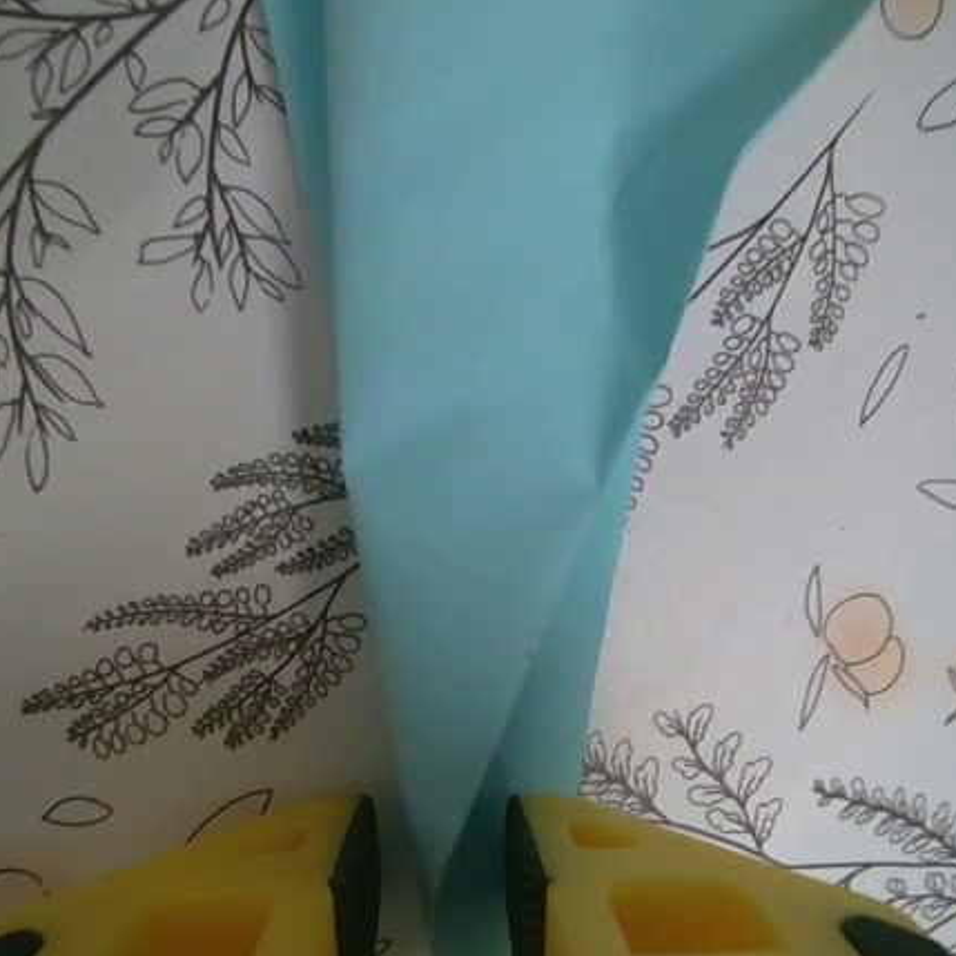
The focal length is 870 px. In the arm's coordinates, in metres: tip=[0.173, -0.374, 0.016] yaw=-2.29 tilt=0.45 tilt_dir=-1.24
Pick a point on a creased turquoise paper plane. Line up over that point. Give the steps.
Creased turquoise paper plane: pixel (518, 145)
Going straight down, the gripper lands at: (441, 831)
Gap right in the image ≈ 0.008 m
Gap up in the image ≈ 0.072 m
Image right, in the arm's axes = (cos(yaw), sin(yaw)) = (cos(-2.29), sin(-2.29)) = (-0.659, -0.752)
Image up, in the arm's axes = (-sin(yaw), cos(yaw)) = (0.752, -0.659)
Move = gap right × image right + gap up × image up = 0.008 × (-0.659, -0.752) + 0.072 × (0.752, -0.659) = (0.049, -0.053) m
Target = tip + move = (0.173, -0.374) + (0.049, -0.053) = (0.222, -0.427) m
Distance to move = √(0.049² + (-0.053)²) = 0.072 m
Lined up before moving (within 0.02 m)? 0.072 ≥ 0.02, so no
